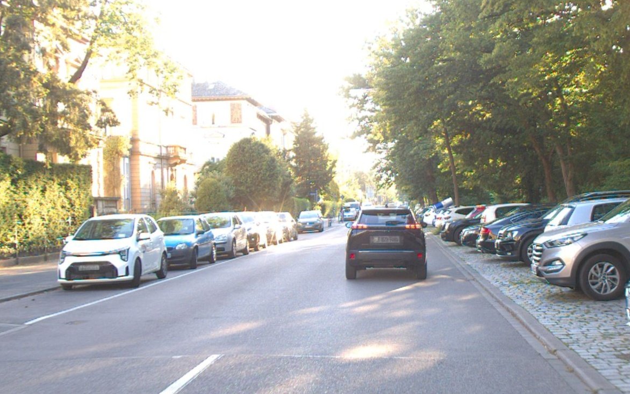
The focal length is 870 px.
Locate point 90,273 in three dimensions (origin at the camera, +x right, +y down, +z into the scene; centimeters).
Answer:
(-455, 149, 1798)

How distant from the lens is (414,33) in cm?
4093

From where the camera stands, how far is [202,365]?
344 inches

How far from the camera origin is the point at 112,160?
190ft

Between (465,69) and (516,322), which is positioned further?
(465,69)

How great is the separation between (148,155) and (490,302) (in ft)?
162

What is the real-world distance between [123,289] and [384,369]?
444 inches

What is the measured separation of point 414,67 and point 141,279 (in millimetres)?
23650

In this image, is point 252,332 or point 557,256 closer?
point 252,332

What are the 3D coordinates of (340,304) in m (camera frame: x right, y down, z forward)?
(0.43, 1.68, 14.42)

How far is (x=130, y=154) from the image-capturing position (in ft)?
195

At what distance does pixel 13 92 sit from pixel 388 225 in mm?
13279

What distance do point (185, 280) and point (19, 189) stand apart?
355 inches

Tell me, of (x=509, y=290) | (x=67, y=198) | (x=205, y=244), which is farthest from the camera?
(x=67, y=198)

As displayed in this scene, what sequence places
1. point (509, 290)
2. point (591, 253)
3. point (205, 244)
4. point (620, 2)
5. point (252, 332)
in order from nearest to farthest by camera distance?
point (252, 332), point (591, 253), point (509, 290), point (620, 2), point (205, 244)

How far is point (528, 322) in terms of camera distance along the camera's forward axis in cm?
1143

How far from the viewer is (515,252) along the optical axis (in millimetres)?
20738

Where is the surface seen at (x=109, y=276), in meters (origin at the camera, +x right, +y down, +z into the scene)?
(-4.19, 1.56, 18.05)

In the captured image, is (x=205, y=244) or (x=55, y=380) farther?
(x=205, y=244)

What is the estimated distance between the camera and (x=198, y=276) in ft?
69.8

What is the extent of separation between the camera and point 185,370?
846cm

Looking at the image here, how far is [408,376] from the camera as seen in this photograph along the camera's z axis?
26.5 feet

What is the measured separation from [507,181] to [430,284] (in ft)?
96.9
